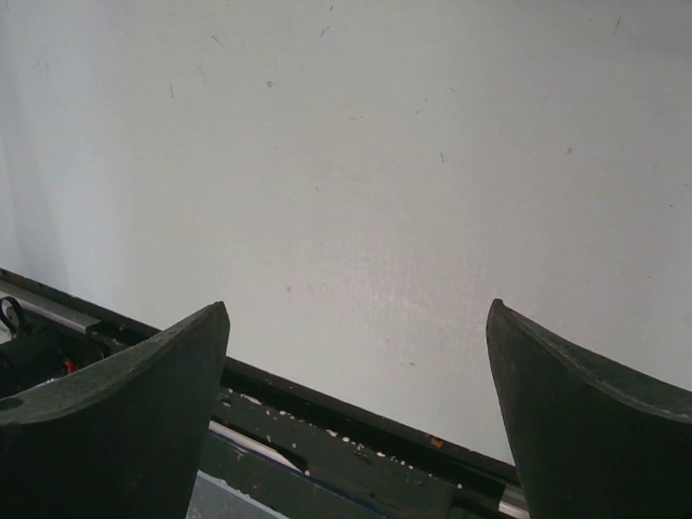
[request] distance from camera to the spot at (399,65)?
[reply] 11.8 in
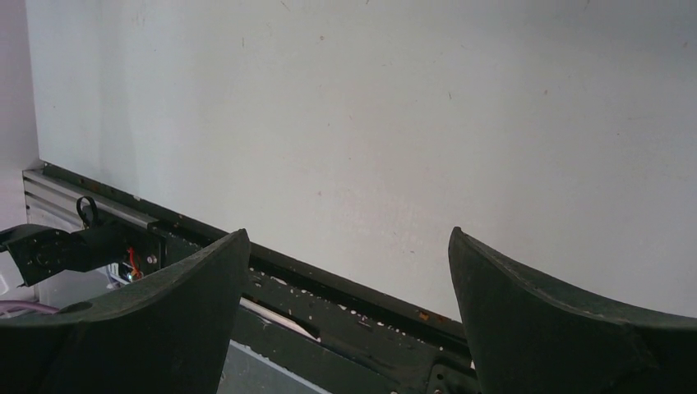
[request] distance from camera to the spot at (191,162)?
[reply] 18.7 in
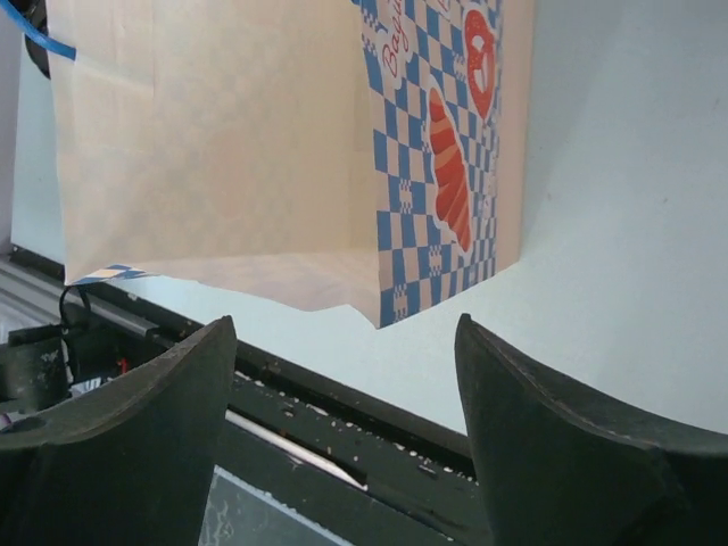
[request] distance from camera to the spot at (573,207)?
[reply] 14.5 in
